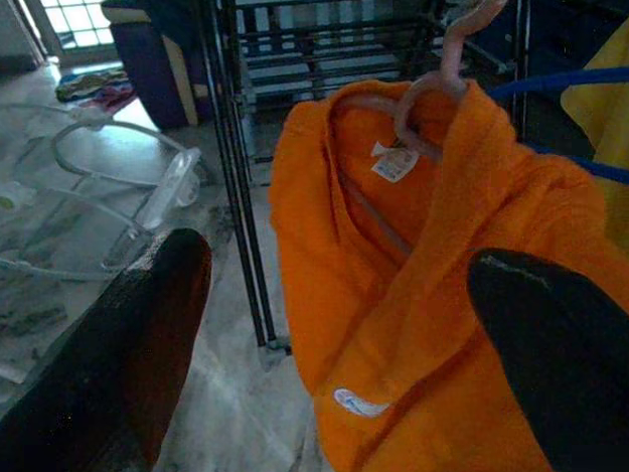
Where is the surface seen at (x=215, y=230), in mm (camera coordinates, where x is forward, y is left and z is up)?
(1149, 277, 15)

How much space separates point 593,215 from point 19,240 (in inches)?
53.80

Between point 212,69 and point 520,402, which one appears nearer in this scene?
point 520,402

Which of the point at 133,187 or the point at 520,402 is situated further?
the point at 133,187

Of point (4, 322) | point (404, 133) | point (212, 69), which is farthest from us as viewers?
point (4, 322)

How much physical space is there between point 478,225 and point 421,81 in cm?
6.6

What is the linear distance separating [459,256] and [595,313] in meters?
0.062

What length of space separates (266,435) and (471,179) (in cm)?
77.0

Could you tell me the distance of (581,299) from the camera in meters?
0.069

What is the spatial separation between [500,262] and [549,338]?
0.071 ft

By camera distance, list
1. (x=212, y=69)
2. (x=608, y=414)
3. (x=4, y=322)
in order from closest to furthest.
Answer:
(x=608, y=414), (x=212, y=69), (x=4, y=322)

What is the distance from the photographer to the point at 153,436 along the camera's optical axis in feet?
0.233

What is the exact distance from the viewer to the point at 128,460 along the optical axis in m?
0.064

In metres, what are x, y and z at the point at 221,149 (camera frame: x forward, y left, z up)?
(0.685, 0.155, 0.146)

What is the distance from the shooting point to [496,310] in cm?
9.0

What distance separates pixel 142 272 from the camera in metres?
0.075

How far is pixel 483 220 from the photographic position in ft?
0.412

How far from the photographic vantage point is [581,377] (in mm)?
64

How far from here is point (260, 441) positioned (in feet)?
2.518

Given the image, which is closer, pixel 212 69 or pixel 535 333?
pixel 535 333

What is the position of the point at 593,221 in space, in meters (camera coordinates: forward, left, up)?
(0.115, -0.079, 0.004)

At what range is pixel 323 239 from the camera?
8.99 inches

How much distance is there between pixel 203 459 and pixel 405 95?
2.562ft
